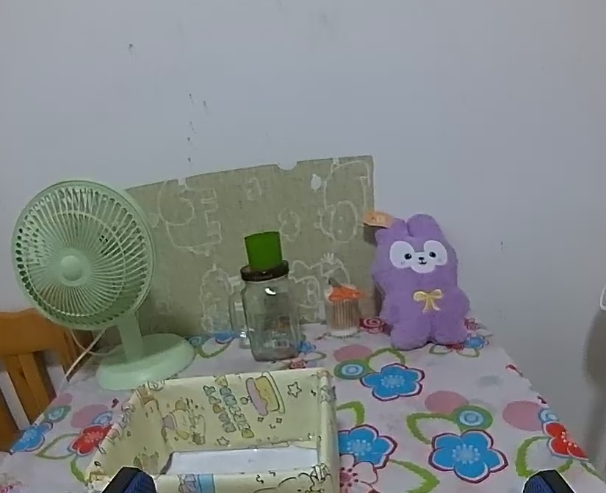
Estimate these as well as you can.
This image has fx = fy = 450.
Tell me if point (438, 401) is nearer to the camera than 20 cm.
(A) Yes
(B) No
(B) No
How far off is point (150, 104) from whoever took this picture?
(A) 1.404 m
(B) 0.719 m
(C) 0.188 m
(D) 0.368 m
(B) 0.719 m
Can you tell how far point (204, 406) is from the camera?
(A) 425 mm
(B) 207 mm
(A) 425 mm
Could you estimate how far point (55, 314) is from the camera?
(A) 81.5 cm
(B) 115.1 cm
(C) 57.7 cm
(C) 57.7 cm
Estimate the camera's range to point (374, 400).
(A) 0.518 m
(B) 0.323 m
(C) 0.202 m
(A) 0.518 m
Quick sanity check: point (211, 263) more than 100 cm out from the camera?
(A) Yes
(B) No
(B) No
